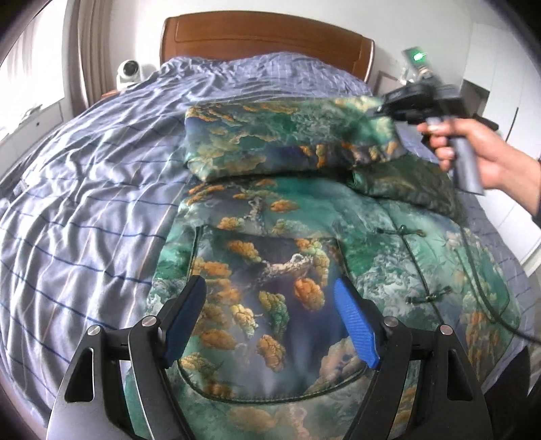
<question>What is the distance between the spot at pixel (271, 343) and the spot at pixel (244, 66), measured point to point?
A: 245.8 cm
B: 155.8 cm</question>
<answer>B: 155.8 cm</answer>
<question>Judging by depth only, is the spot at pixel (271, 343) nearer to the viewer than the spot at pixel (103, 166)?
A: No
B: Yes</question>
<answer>B: Yes</answer>
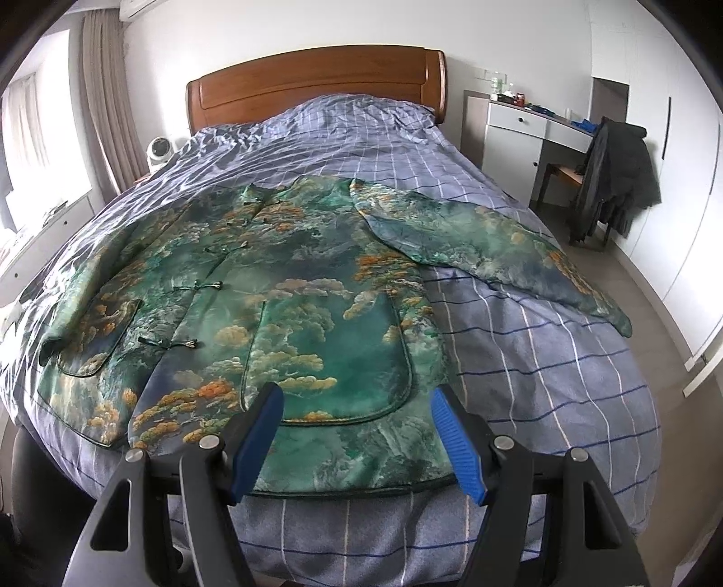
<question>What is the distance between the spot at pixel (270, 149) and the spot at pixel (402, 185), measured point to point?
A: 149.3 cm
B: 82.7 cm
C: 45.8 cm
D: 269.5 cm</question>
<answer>B: 82.7 cm</answer>
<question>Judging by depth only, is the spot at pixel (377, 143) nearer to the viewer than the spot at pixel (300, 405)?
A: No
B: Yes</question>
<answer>A: No</answer>
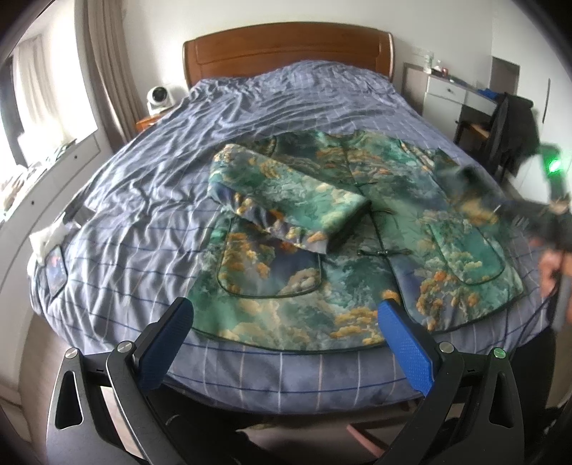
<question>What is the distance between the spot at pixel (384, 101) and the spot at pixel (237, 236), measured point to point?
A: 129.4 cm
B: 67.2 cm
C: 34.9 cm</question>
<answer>A: 129.4 cm</answer>
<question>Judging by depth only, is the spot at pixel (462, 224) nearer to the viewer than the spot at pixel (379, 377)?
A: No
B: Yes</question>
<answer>A: No</answer>
